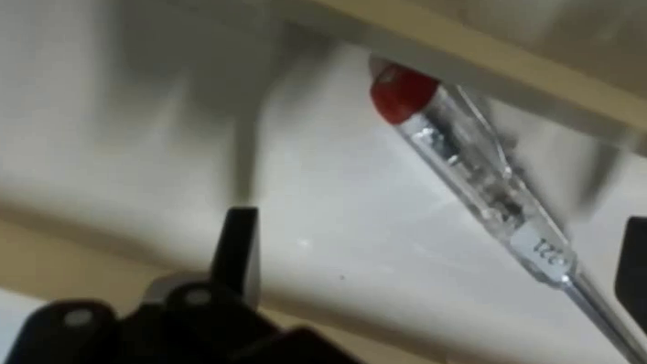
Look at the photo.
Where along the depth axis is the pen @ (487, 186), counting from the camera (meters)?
around 0.167 m

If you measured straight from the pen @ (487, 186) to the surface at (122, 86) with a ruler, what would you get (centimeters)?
around 9.2 cm

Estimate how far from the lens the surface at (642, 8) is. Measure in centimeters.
around 15.9 cm

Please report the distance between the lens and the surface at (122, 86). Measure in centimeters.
around 15.9 cm

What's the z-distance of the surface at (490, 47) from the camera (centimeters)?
around 15.1 cm

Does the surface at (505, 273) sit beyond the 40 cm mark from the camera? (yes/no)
no

